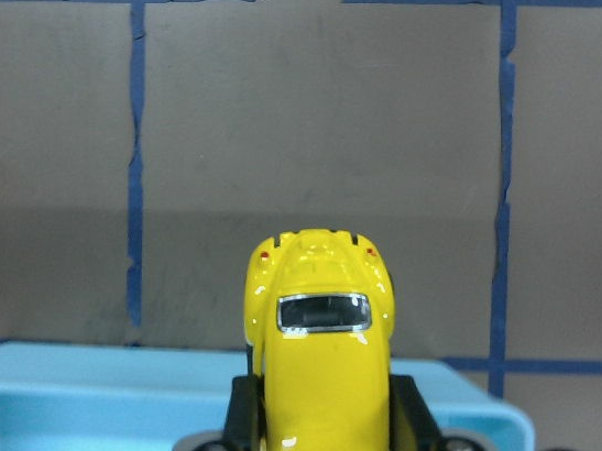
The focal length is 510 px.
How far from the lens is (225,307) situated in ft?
1.108

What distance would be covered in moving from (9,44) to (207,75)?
0.137 m

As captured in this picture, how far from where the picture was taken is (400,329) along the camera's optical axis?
335 mm

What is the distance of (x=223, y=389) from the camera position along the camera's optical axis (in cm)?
24.9

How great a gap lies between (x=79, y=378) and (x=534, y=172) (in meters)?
0.294

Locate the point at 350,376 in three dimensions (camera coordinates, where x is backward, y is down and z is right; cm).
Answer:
(-14.2, 4.2, 1.4)

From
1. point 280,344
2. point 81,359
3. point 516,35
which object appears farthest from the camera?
point 516,35

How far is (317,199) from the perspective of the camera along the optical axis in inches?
13.13

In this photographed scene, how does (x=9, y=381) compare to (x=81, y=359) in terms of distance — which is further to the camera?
(x=81, y=359)

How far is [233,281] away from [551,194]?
0.213 meters

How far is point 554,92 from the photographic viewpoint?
32.6 centimetres

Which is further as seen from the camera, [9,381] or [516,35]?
[516,35]

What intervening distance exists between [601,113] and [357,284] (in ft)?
0.860

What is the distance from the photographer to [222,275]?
1.107 ft

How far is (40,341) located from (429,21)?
335 mm

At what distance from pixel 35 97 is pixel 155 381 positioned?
21.1 cm

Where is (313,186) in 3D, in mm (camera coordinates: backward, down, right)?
(-333, -26, 8)

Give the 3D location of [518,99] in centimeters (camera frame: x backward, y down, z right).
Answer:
(-32.7, -8.1, 13.9)

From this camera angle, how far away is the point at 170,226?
33.7cm

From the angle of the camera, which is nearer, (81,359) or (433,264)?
(81,359)

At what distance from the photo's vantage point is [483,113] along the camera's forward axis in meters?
0.328

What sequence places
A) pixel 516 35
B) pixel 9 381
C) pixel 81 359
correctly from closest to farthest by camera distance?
1. pixel 9 381
2. pixel 81 359
3. pixel 516 35

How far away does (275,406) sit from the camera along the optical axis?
13.9cm
